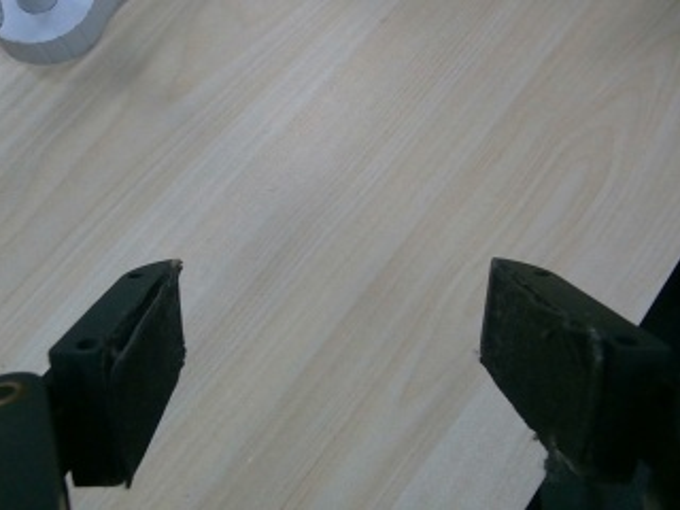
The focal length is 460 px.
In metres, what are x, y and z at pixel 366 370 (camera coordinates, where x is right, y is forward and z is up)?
(0.011, 0.205, -0.051)

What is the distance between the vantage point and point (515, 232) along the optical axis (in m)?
0.229

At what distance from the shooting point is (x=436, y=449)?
7.93 inches

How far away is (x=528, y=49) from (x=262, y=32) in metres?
0.141

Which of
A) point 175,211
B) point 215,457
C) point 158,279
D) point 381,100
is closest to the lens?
point 158,279

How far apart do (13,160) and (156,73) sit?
0.080 m

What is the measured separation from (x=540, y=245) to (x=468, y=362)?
0.067 meters

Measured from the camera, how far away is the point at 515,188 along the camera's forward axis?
23.4 centimetres

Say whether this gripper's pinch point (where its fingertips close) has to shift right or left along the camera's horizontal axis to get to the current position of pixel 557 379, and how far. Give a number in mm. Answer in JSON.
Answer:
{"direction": "right", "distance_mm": 36}

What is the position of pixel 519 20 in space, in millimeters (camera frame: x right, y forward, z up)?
(96, 258, 127)

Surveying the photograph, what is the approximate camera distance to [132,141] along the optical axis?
215mm

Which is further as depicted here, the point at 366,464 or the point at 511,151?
the point at 511,151

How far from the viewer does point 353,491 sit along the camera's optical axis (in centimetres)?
19.3

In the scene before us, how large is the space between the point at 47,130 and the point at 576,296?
0.232 m

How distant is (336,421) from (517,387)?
0.404ft

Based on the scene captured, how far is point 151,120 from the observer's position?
21.8cm

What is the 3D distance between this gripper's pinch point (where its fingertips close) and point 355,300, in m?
0.099

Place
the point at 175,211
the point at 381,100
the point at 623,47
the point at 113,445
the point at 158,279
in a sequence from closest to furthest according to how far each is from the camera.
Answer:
the point at 113,445
the point at 158,279
the point at 175,211
the point at 381,100
the point at 623,47

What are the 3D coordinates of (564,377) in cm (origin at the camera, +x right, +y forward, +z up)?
(3.5, 7.7, -1.9)

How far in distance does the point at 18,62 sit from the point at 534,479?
0.311m

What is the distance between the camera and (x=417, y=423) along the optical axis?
0.203 metres

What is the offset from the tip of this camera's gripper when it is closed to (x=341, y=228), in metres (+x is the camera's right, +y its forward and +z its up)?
(0.001, 0.104, 0.020)

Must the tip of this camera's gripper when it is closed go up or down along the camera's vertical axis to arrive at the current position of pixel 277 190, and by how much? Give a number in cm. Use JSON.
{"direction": "up", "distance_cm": 3.8}

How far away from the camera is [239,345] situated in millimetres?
200

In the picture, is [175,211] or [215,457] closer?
[215,457]

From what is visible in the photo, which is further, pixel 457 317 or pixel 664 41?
pixel 664 41

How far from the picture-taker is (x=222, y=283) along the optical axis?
0.205 metres
